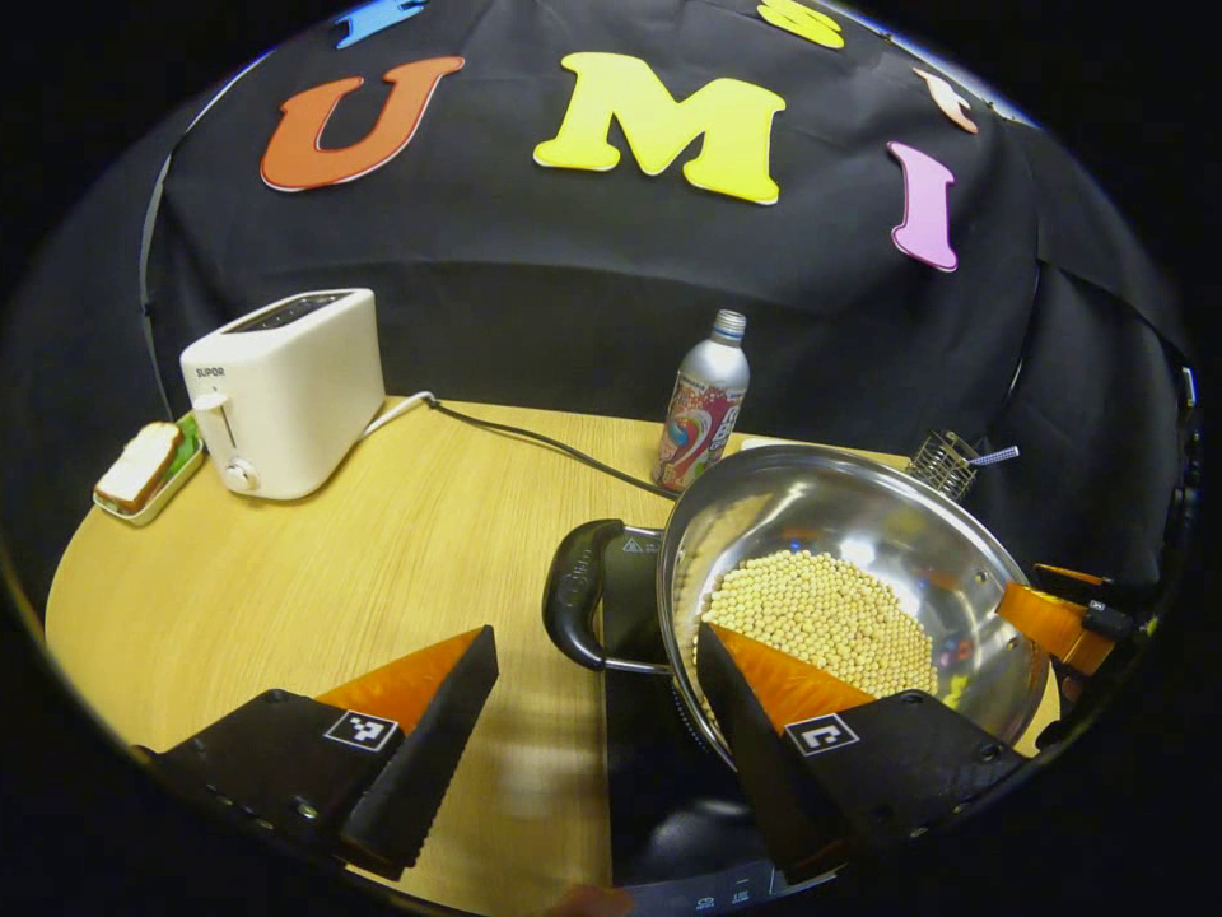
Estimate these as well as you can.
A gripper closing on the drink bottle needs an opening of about 59 mm.
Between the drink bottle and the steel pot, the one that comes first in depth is the steel pot.
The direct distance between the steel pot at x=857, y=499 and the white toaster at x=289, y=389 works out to 423 mm.
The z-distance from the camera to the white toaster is 229 mm.
